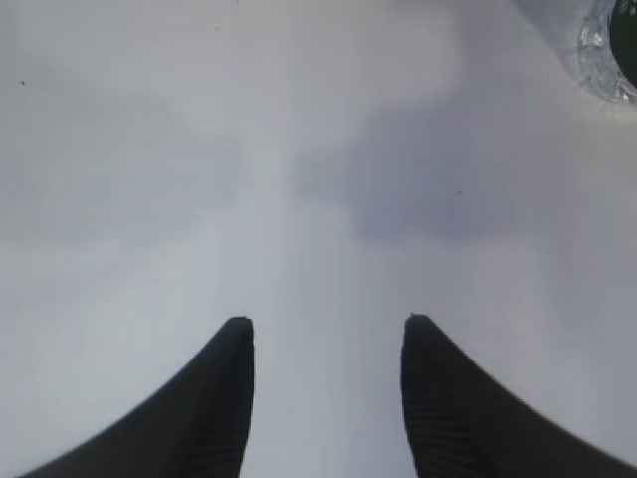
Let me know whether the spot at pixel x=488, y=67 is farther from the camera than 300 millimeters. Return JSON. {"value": false}
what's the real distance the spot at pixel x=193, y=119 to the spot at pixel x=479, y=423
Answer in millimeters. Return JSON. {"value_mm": 192}
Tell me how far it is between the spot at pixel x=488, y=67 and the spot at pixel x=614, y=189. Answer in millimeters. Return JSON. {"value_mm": 88}
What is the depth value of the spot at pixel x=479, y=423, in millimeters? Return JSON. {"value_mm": 75}
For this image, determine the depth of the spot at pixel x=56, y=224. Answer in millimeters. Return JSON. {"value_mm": 227}
